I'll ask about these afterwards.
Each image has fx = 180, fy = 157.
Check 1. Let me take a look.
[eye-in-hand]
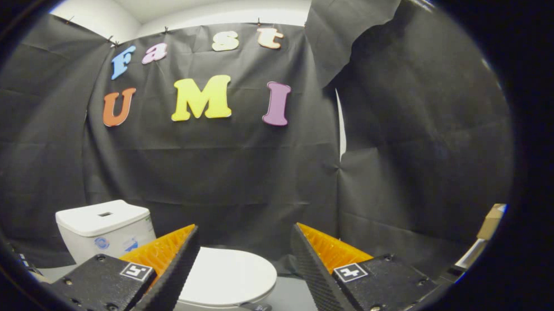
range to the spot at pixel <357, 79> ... 717 mm.
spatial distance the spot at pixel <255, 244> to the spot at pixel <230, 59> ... 1450 mm.
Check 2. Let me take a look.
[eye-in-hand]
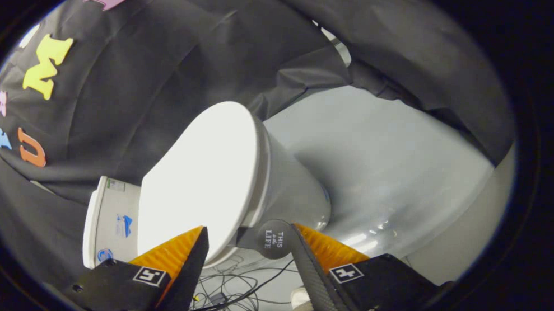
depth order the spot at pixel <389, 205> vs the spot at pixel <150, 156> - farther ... The spot at pixel <150, 156>.
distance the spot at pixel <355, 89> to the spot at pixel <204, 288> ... 1231 mm.
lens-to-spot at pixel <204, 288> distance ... 546 mm.
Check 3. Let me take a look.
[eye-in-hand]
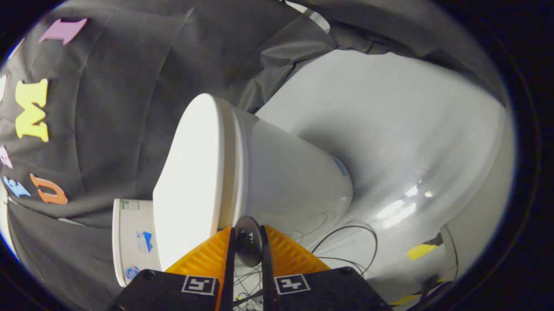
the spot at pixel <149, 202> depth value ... 480 mm.
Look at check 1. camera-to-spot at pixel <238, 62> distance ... 1044 mm.
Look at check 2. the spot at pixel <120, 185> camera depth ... 412 mm.
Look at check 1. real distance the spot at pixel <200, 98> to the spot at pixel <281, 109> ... 516 mm.
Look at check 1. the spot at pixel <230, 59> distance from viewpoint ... 1047 mm.
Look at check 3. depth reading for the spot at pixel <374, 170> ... 435 mm.
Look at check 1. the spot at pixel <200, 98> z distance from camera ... 1008 mm.
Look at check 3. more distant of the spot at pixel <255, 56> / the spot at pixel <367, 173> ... The spot at pixel <255, 56>.
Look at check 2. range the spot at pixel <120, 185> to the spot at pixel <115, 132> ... 522 mm.
